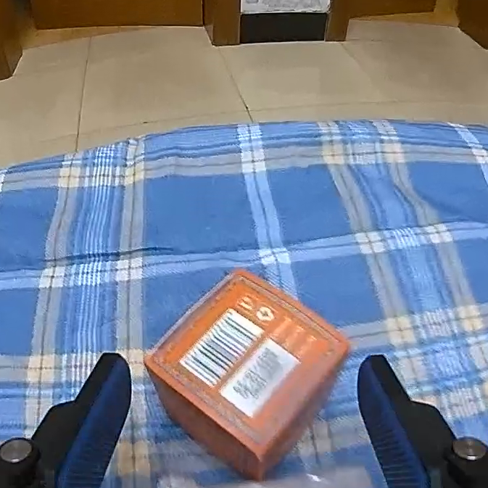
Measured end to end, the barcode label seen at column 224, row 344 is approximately 2 cm.
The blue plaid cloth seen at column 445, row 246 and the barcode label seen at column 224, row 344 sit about 14 cm from each other.
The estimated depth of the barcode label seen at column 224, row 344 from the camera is 12 cm.
